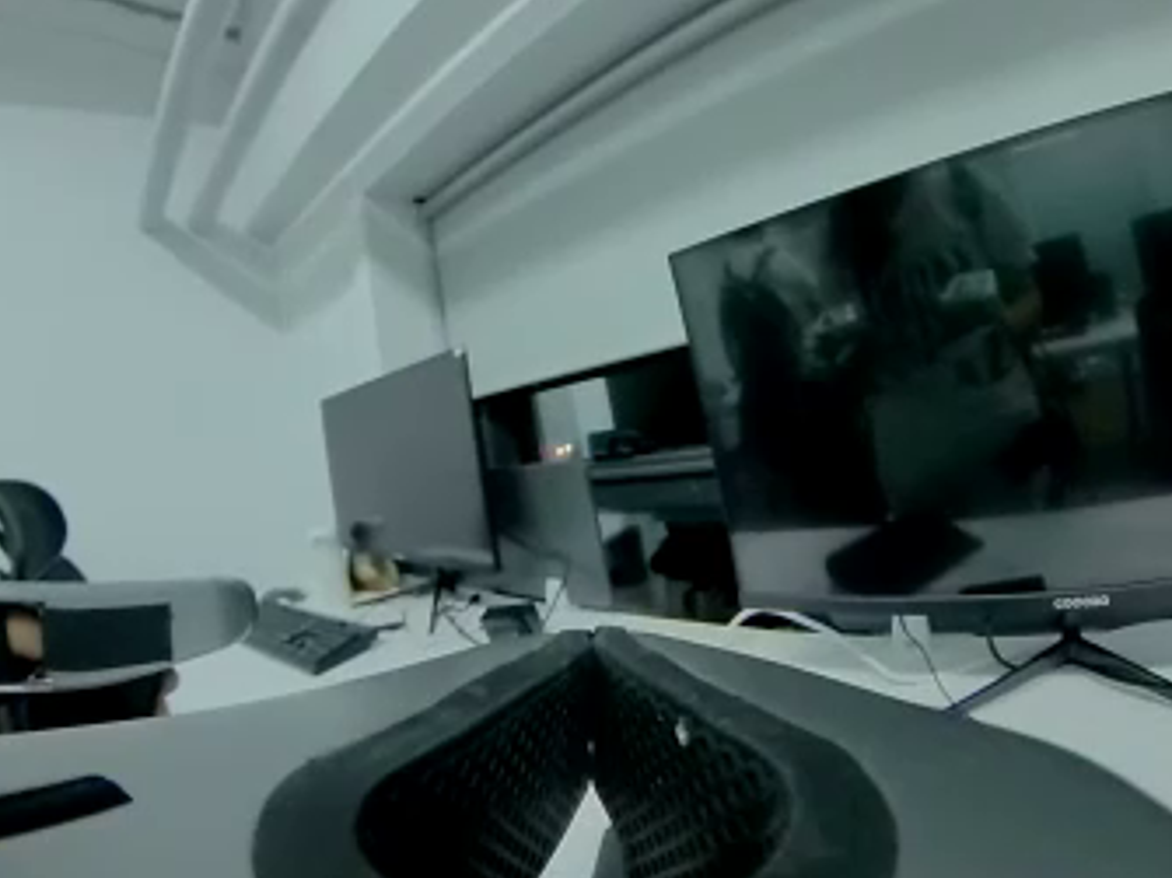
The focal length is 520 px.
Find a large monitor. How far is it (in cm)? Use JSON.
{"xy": [400, 435], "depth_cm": 93.8}
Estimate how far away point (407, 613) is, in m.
0.932
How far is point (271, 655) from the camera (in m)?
0.775
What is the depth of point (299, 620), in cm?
87.7
